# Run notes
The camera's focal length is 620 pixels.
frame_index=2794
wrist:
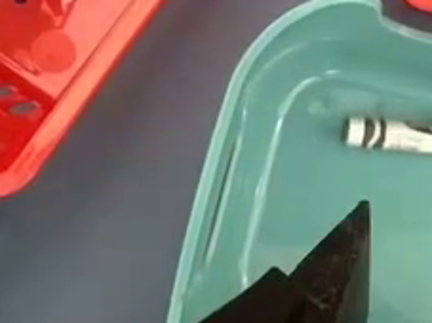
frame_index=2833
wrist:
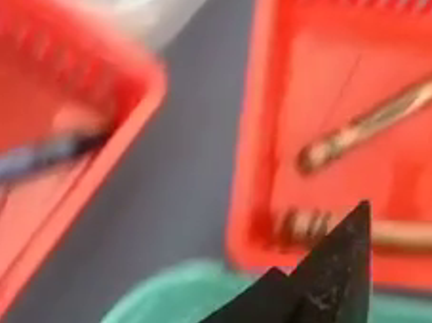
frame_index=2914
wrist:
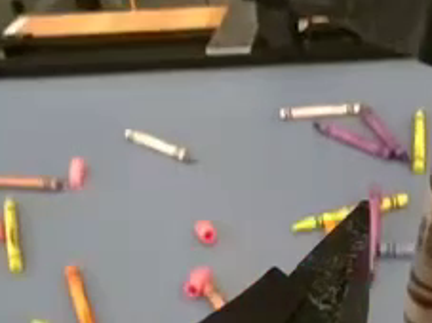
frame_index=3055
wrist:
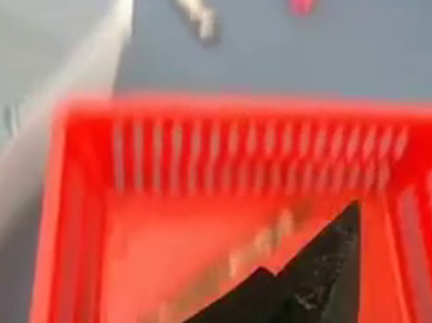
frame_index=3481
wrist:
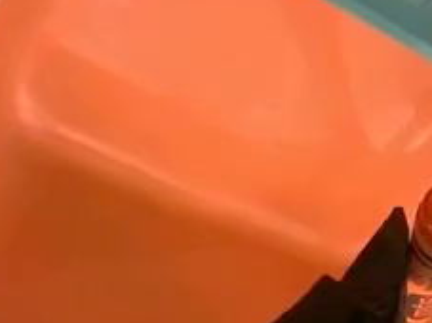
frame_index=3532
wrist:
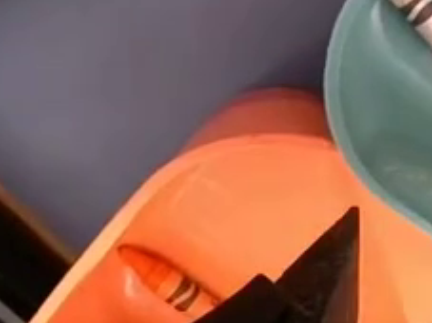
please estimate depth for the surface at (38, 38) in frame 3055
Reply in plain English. Looks like 30 cm.
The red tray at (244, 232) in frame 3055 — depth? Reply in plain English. Roughly 27 cm from the viewpoint.
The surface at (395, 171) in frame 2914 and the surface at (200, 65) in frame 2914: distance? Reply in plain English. About 29 cm.
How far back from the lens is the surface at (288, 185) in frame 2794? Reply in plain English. Roughly 18 cm.
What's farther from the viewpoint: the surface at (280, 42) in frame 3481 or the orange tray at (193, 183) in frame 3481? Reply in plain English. Farther: the orange tray at (193, 183) in frame 3481
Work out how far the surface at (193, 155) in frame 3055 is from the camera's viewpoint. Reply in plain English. About 25 cm from the camera.
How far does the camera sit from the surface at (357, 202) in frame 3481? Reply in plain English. 20 cm.
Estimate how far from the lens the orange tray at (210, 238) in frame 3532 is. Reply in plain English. I'd say 18 cm.
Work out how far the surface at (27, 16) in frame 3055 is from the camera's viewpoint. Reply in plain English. Looks like 29 cm.
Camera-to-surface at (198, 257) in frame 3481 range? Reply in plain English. Estimated at 18 cm.
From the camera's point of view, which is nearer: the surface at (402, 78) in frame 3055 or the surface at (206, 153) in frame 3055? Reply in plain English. Looks like the surface at (206, 153) in frame 3055.
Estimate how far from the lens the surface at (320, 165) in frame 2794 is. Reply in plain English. Estimated at 18 cm.
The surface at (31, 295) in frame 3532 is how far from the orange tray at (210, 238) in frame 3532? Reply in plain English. I get 5 cm.
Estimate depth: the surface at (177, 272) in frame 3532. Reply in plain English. Looks like 19 cm.
